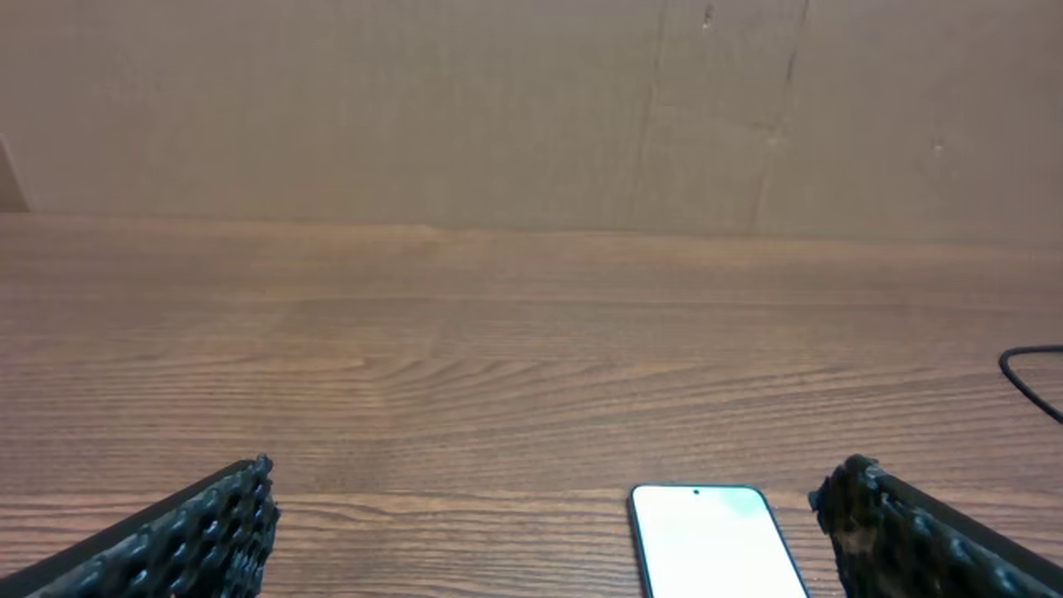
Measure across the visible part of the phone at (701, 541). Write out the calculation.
Real size: about 7.7 cm
Opposite edges: (636, 541), (784, 541)
Size in pixels = 784 - 636 = 148 px
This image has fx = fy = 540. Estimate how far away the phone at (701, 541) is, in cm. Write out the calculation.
Depth = focal length * real size / size in pixels = 540 * 7.7 / 148 = 28.1 cm
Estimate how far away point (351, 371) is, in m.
0.38
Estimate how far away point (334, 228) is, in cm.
59.2
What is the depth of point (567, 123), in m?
0.57
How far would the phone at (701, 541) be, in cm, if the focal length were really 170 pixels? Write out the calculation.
Depth = focal length * real size / size in pixels = 170 * 7.7 / 148 = 8.8 cm
